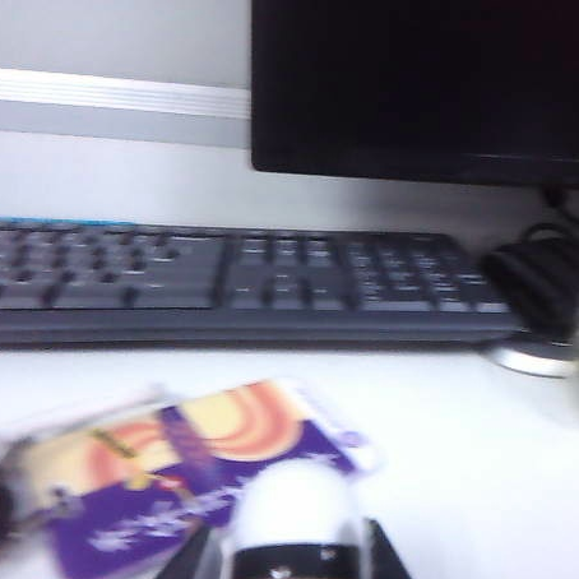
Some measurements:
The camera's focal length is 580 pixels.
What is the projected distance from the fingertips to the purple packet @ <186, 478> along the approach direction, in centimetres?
approximately 7.7 centimetres
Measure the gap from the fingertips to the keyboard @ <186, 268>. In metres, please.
approximately 0.232 metres
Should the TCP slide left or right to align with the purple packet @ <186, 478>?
left
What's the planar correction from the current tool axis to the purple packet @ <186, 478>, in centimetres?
left by 4.6 centimetres; down by 6.5 centimetres
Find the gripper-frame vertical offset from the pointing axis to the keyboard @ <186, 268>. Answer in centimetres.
down by 5.1 centimetres
